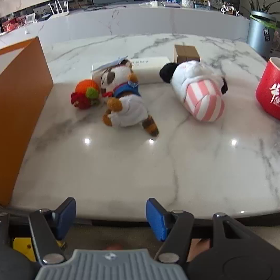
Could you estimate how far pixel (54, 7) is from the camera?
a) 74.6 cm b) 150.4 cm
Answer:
b
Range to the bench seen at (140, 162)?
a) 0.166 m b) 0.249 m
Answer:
b
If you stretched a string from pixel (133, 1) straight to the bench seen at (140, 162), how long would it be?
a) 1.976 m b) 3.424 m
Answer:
a
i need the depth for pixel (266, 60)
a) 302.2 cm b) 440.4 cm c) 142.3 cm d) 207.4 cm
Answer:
c
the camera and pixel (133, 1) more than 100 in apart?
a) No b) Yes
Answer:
a
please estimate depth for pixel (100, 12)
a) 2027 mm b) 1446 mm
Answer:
b
